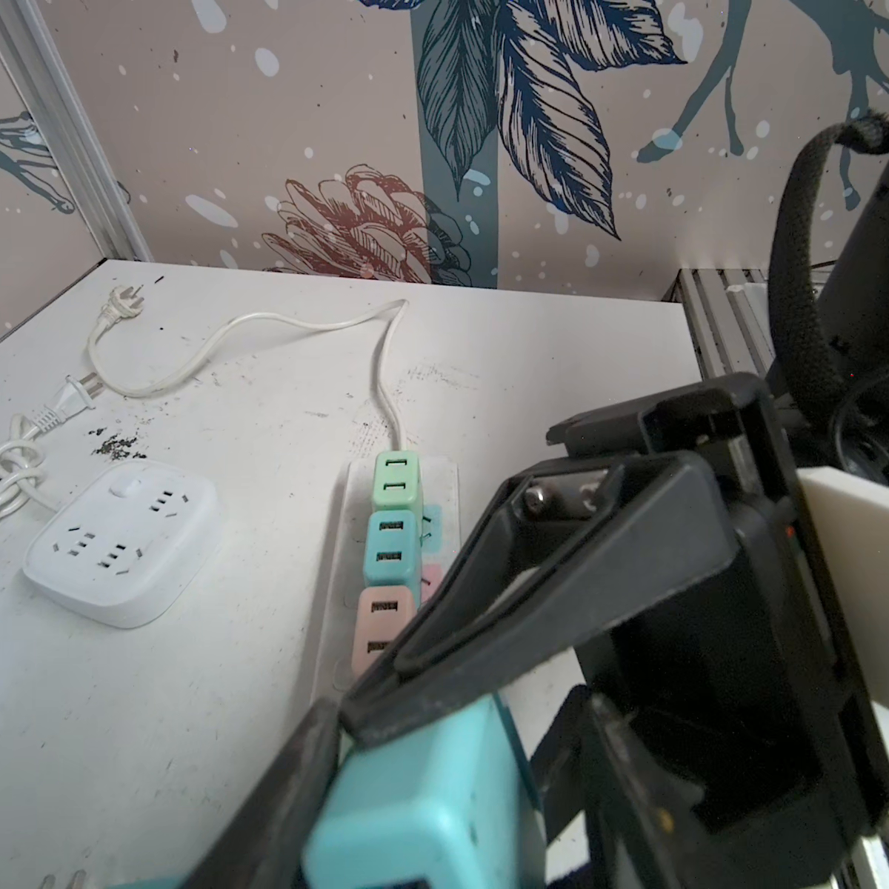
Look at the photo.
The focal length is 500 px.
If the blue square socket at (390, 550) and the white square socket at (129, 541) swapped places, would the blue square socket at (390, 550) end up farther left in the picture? yes
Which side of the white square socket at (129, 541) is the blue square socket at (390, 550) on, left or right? right
